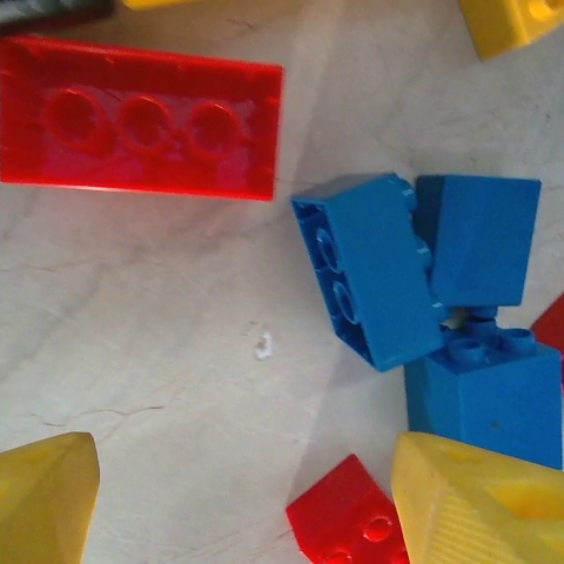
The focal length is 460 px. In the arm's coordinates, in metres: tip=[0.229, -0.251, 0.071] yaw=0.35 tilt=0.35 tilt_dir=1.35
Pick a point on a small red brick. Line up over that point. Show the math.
Small red brick: at (347, 517)
Going straight down, the gripper lands at: (210, 368)
Error right in the image ≈ 0.039 m
Error up in the image ≈ -0.045 m
Image right, in the arm's axes = (cos(yaw), sin(yaw)) = (cos(0.35), sin(0.35)) = (0.939, 0.343)
Image up, in the arm's axes = (-sin(yaw), cos(yaw)) = (-0.343, 0.939)
Move = error right · image right + error up · image up = 0.039 · (0.939, 0.343) + (-0.045) · (-0.343, 0.939) = (0.052, -0.029) m
Goal = tip + move = (0.229, -0.251) + (0.052, -0.029) = (0.281, -0.280) m
Distance to move = √(0.052² + (-0.029)²) = 0.060 m
Lined up before the move (within 0.02 m)? 0.060 ≥ 0.02, so no
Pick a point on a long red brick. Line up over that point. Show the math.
Long red brick: at (140, 118)
Going straight down, the gripper lands at: (210, 368)
Error right in the image ≈ -0.018 m
Error up in the image ≈ 0.070 m
Image right, in the arm's axes = (cos(yaw), sin(yaw)) = (cos(0.35), sin(0.35)) = (0.939, 0.343)
Image up, in the arm's axes = (-sin(yaw), cos(yaw)) = (-0.343, 0.939)
Move = error right · image right + error up · image up = -0.018 · (0.939, 0.343) + 0.070 · (-0.343, 0.939) = (-0.041, 0.060) m
Goal = tip + move = (0.229, -0.251) + (-0.041, 0.060) = (0.188, -0.191) m
Distance to move = √((-0.041)² + 0.060²) = 0.073 m
Lined up before the move (within 0.02 m)? 0.073 ≥ 0.02, so no
